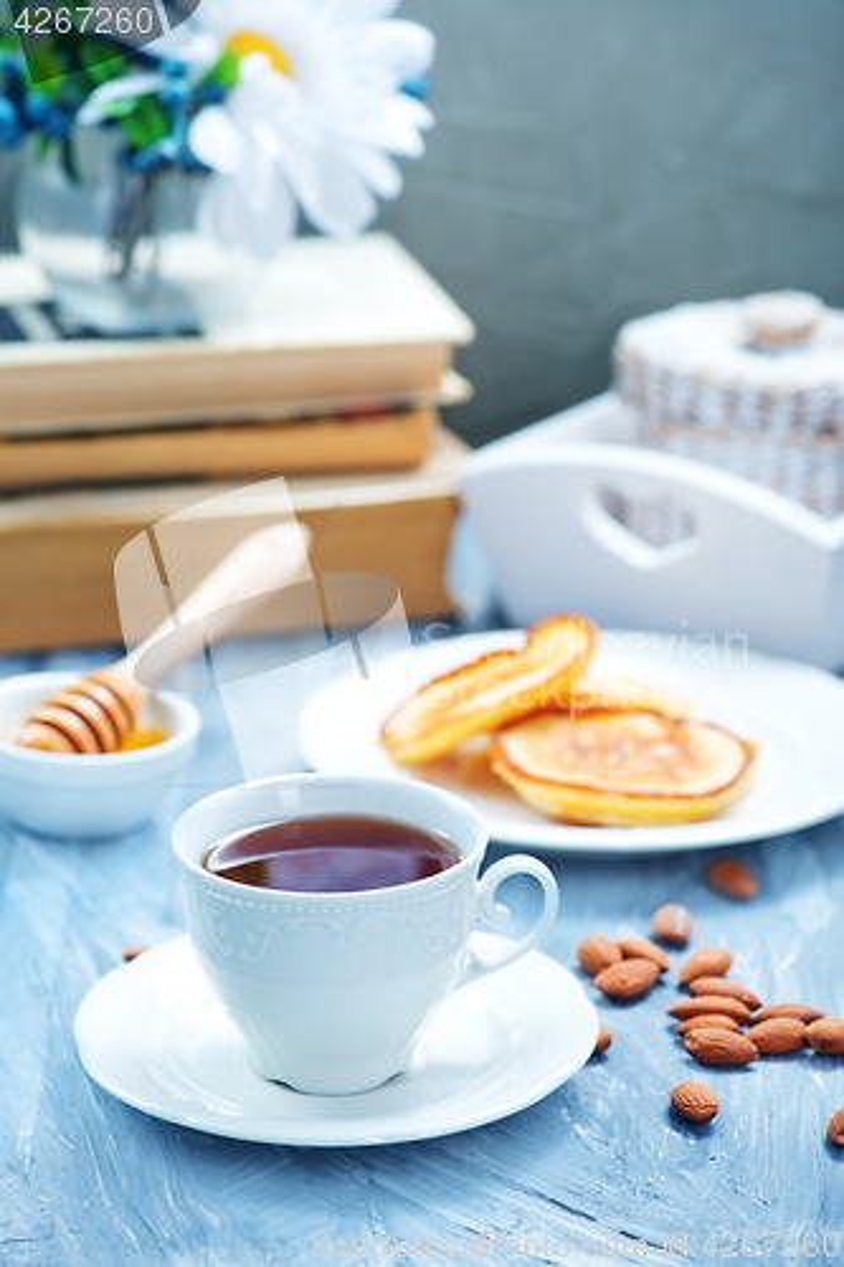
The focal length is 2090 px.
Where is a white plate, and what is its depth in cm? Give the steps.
Position in the image: (429, 1101)
Edges: (79, 1055), (586, 1055)
Size in the image = 586 - 79 = 507 px
Actual size ≈ 14.2 cm
Distance = focal length × actual size / size in the image = 2090 × 14.2 / 507 = 58.5 cm
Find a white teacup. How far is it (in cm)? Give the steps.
Position in the image: (345, 943)
Edges: (198, 959), (553, 898)
Size in the image = √((553 - 198)² + (959 - 898)²) = 360 px
Actual size ≈ 9.7 cm
Distance = focal length × actual size / size in the image = 2090 × 9.7 / 360 = 56.3 cm
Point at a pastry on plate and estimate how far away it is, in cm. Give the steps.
Position in the image: (622, 766)
Edges: (492, 761), (748, 774)
Size in the image = √((748 - 492)² + (774 - 761)²) = 256 px
Actual size ≈ 8.9 cm
Distance = focal length × actual size / size in the image = 2090 × 8.9 / 256 = 72.7 cm
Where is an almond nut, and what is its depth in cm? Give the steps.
Position in the image: (710, 1007)
Edges: (672, 1007), (748, 1012)
Size in the image = √((748 - 672)² + (1012 - 1007)²) = 76 px
Actual size ≈ 2.3 cm
Distance = focal length × actual size / size in the image = 2090 × 2.3 / 76 = 63.2 cm
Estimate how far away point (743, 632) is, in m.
0.85
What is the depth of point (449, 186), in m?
1.08
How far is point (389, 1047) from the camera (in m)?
0.57
